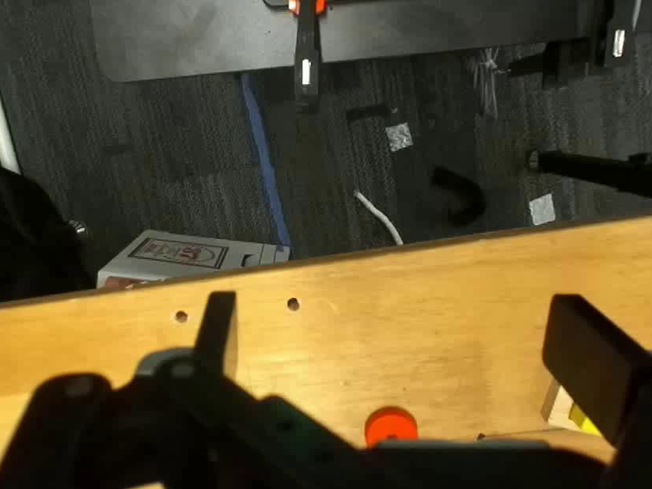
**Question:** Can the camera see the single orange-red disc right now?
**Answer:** yes

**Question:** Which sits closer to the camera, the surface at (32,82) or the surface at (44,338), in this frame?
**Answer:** the surface at (44,338)

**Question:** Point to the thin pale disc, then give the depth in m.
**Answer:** not in view

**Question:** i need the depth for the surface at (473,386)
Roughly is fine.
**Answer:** 0.42 m

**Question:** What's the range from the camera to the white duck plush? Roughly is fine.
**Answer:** white duck plush not found

